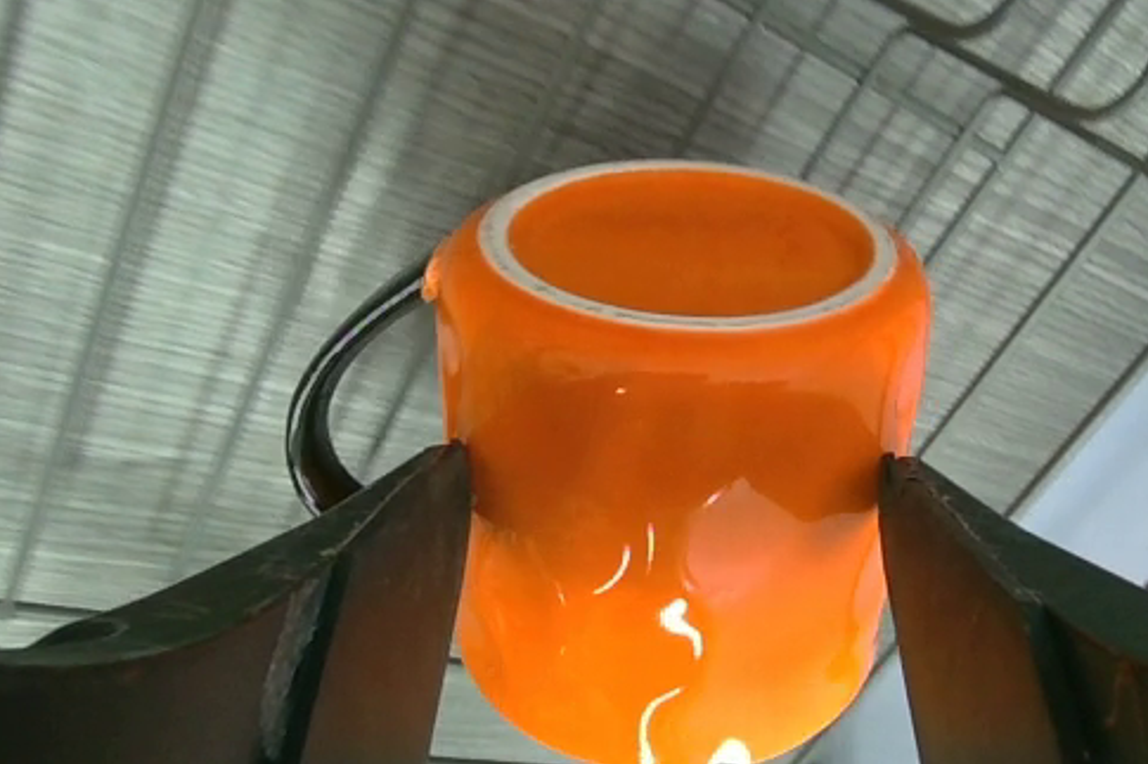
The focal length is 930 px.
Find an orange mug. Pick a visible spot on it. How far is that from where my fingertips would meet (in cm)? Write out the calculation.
Where the fingertips would meet: at (674, 473), depth ≈ 14.9 cm
Orange mug: at (680, 348), depth ≈ 12.6 cm
Forward = object depth − fingertip depth = 12.6 − 14.9 = -2.3 cm
Right of the fingertips ≈ 0.1 cm
Down from the fingertips ≈ -2.0 cm
Straight-line distance = √(forward² + right² + down²) = √((-2.3)² + 0.1² + (-2.0)²) = 3.0 cm
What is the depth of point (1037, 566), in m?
0.095
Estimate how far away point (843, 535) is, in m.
0.147
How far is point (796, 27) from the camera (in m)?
0.209
